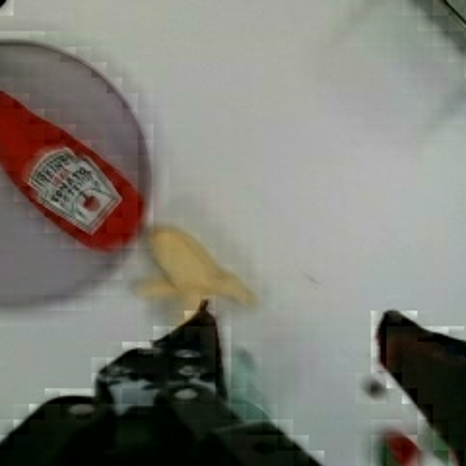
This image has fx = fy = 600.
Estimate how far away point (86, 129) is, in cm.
54.3
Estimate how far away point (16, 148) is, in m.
0.52
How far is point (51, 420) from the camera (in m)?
0.10
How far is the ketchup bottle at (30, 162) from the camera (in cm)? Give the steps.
Physical size ≈ 5.9 cm
Endpoints: (15, 181), (59, 129)
Size in pixels = √((59 - 15)² + (181 - 129)²) = 68 px
Depth = focal length × physical size / size in pixels = 600 × 5.9 / 68 = 52.1 cm
